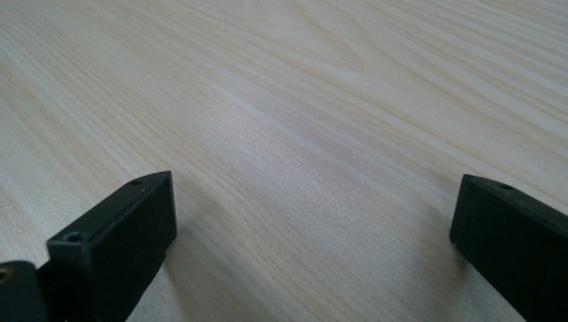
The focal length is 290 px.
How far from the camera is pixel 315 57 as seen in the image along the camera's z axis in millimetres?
135

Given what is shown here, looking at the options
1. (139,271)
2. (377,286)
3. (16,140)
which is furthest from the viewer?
(16,140)

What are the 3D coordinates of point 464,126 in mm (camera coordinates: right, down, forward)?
(73, -14, 118)

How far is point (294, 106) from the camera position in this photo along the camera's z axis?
12.2 cm

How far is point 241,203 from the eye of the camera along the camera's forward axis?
103 mm

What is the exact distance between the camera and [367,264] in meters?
0.093

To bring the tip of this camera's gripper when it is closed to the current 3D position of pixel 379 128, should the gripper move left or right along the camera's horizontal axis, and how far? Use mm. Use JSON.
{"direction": "right", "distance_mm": 30}

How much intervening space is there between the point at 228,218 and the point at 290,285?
3.0 centimetres

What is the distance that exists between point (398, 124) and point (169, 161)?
0.092 metres

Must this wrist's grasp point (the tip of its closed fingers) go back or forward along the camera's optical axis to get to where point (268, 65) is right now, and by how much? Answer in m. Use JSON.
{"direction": "forward", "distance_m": 0.020}

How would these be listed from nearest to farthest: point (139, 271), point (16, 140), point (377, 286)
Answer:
point (139, 271) → point (377, 286) → point (16, 140)

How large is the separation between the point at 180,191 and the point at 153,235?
0.130ft

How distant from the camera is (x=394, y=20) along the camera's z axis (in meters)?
0.147

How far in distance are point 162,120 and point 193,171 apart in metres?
0.028

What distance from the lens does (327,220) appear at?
0.100m

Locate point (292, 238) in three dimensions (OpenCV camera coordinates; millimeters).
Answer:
(3, 26, 97)

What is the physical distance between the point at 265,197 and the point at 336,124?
0.042m

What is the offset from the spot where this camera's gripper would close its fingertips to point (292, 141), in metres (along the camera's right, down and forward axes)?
(-0.005, -0.014, 0.002)

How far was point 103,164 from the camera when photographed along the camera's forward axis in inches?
4.33

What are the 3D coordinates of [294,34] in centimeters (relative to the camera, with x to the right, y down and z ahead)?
(0.5, -6.2, 14.2)

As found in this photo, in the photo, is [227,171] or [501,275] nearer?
[501,275]

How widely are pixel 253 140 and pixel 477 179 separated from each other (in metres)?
0.075

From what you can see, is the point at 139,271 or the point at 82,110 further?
the point at 82,110

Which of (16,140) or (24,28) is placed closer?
(16,140)

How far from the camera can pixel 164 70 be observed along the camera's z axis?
0.132 m

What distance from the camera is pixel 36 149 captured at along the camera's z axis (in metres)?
0.113

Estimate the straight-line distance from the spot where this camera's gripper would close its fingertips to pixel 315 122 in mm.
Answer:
23
